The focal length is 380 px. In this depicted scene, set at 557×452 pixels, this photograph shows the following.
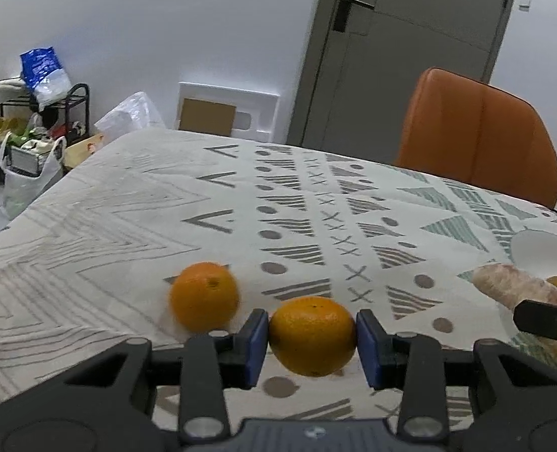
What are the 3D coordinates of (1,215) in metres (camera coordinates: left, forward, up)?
(1.285, 1.382, 0.049)

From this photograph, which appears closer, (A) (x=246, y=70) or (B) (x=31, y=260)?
(B) (x=31, y=260)

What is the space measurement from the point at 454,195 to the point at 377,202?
0.149 meters

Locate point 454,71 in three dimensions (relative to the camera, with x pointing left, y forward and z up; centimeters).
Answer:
(-81.3, 151.6, 73.6)

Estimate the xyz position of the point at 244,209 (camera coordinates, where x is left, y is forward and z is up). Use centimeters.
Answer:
(3.1, 34.1, 1.5)

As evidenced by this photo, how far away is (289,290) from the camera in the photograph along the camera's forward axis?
254 millimetres

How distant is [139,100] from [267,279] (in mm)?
1456

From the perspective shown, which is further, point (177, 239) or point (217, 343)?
point (177, 239)

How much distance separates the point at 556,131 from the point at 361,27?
3.018 feet

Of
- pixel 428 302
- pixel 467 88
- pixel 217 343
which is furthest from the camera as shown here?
pixel 467 88

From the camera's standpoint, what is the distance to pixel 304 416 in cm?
17.8

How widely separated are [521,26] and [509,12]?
141 millimetres

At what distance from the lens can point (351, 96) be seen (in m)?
1.609

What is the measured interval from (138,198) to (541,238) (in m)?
0.413

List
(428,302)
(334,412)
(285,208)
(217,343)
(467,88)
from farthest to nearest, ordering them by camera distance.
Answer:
1. (467,88)
2. (285,208)
3. (428,302)
4. (334,412)
5. (217,343)

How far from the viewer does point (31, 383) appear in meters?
0.155

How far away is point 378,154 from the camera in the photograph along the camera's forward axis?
174.5cm

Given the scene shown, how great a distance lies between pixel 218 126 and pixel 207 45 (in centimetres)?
37.4

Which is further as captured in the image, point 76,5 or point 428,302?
point 76,5

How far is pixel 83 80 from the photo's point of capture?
1552 millimetres

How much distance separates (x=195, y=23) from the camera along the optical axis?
1448mm

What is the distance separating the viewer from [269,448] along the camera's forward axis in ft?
0.178

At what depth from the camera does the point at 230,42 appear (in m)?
1.494
